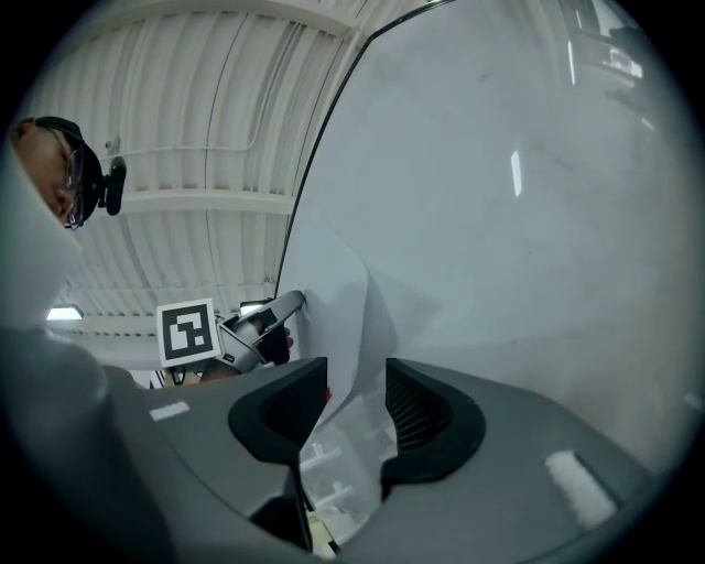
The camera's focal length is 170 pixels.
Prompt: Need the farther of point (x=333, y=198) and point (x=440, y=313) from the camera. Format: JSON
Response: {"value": "point (x=333, y=198)"}

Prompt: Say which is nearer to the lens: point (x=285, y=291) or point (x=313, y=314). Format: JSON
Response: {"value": "point (x=313, y=314)"}

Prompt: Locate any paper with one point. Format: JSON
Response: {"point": [336, 297]}

